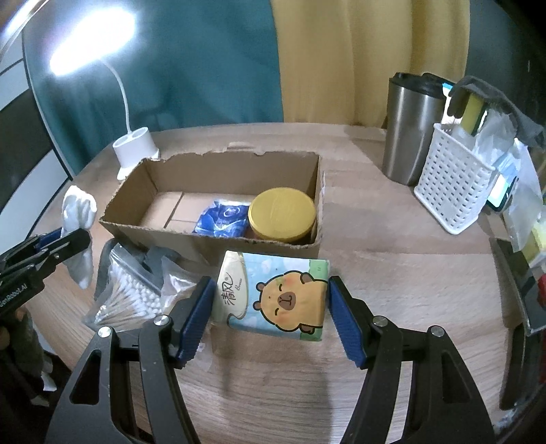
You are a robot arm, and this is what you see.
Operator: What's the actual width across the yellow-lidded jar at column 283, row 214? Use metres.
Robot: roughly 0.056 metres
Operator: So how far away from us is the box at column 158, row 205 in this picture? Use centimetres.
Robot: 28.7 centimetres, roughly.
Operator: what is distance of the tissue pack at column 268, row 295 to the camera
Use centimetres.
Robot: Around 10.7 centimetres.
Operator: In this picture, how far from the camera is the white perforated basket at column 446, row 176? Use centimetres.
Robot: Roughly 18.9 centimetres from the viewpoint.
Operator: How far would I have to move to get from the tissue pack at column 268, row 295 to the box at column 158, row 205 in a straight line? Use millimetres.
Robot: approx 257 millimetres
